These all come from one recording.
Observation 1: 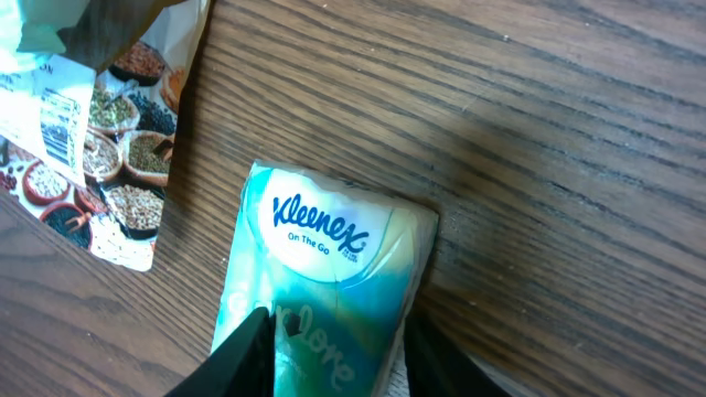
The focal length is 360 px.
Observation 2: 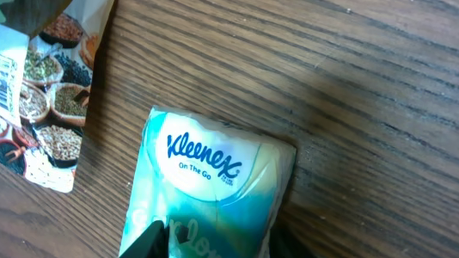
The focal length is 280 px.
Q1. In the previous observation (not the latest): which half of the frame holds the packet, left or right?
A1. Left.

